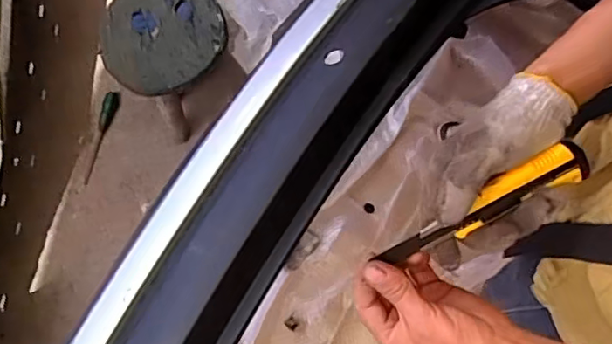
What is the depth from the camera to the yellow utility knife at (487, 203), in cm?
44.8
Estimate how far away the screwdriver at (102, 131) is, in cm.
145.7
